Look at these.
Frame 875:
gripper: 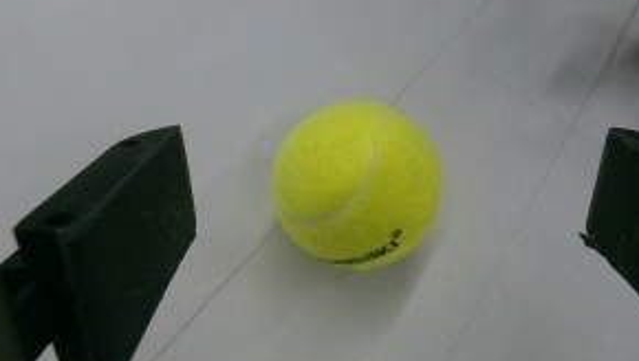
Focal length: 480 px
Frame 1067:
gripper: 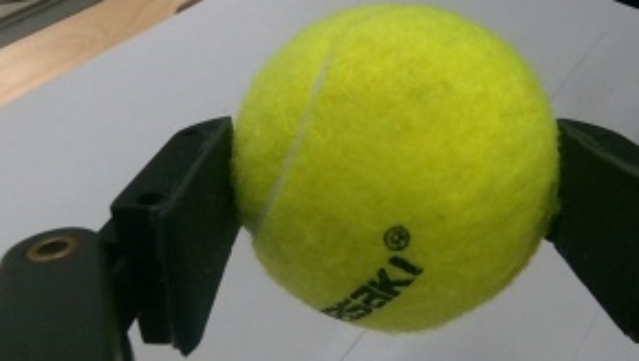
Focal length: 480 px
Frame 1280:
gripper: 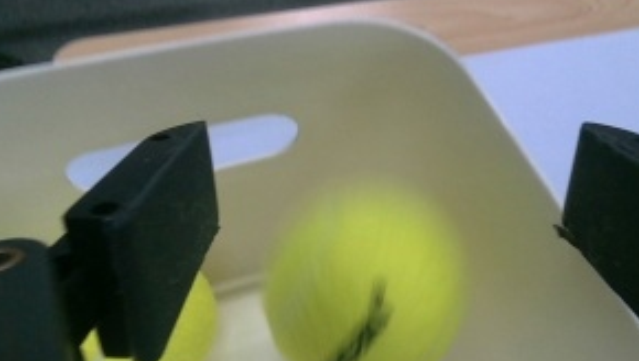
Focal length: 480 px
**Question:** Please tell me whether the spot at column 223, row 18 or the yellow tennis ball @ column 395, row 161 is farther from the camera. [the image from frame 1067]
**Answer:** The spot at column 223, row 18

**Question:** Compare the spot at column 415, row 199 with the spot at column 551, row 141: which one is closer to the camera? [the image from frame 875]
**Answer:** The spot at column 415, row 199

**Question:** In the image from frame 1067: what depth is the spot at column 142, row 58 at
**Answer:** 38.6 cm

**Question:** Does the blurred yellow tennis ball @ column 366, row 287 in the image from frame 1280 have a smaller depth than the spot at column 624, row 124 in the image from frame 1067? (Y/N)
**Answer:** Y

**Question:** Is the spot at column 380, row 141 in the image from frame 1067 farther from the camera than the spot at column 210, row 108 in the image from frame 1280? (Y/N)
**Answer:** N

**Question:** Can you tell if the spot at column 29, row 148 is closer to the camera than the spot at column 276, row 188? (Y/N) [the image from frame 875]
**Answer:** N

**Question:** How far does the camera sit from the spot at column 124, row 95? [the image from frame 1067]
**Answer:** 35.8 cm

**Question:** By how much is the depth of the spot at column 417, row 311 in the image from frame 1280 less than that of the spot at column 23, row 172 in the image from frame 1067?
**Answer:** 15.9 cm

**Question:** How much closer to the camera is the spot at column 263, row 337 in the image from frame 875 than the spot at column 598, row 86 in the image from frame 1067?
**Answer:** 18.0 cm

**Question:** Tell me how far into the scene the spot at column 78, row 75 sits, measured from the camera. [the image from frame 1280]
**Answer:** 15.0 cm

